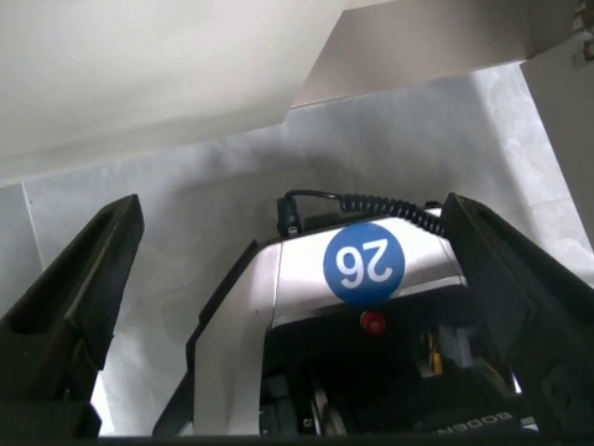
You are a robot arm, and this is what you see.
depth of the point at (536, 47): 62.0 cm.
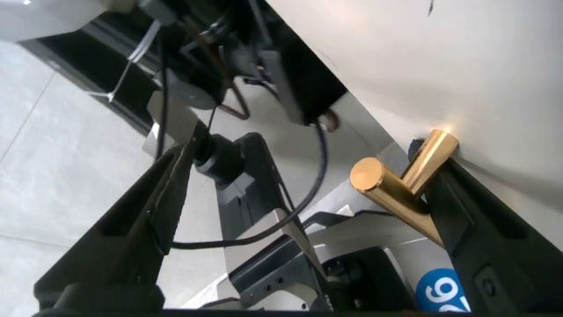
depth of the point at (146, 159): 67.2 cm.
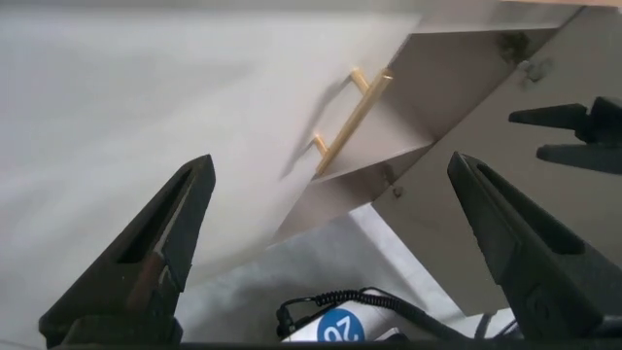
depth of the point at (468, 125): 64.9 cm.
